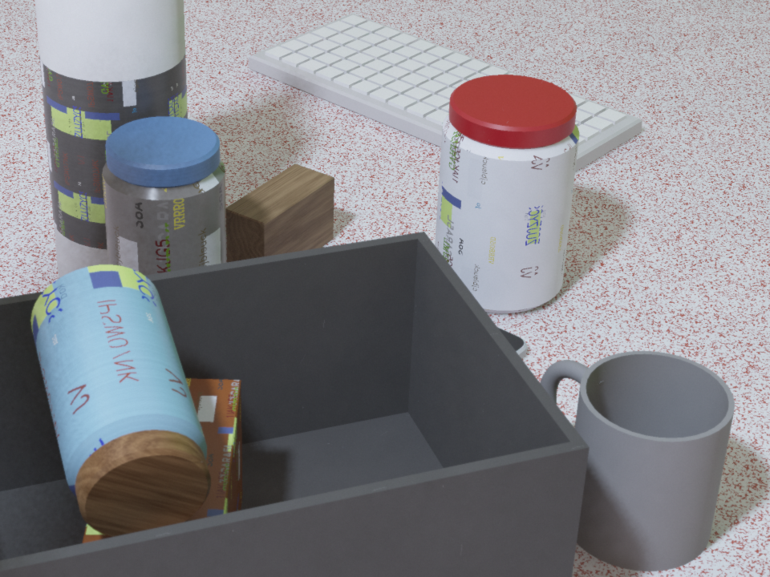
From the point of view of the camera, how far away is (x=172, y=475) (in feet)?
2.243

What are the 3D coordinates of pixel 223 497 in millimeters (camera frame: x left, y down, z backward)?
(75, 96, -734)

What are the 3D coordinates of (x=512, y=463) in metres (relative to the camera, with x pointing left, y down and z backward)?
(-0.056, 0.077, -0.699)

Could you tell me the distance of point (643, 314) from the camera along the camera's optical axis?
1.027 m

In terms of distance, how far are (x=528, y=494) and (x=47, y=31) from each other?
0.418 metres

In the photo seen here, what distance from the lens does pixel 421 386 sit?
0.894 meters

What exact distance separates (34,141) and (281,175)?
24.0 cm

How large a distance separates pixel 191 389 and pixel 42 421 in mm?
91

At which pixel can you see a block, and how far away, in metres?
(282, 215), 1.025 metres

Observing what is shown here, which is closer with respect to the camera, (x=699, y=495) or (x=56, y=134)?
(x=699, y=495)

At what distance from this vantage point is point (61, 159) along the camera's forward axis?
0.973 metres

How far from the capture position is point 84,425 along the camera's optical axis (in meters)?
0.686

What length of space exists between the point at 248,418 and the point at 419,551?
20.4 centimetres

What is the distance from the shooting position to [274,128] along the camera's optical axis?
4.043ft

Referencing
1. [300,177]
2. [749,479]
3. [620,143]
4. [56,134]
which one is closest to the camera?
[749,479]

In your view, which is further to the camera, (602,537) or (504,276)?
(504,276)

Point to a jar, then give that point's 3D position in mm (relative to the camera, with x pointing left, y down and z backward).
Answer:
(164, 195), at (125, -53, -904)

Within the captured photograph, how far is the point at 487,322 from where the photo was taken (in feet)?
2.605

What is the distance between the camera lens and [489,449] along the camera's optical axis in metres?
0.810
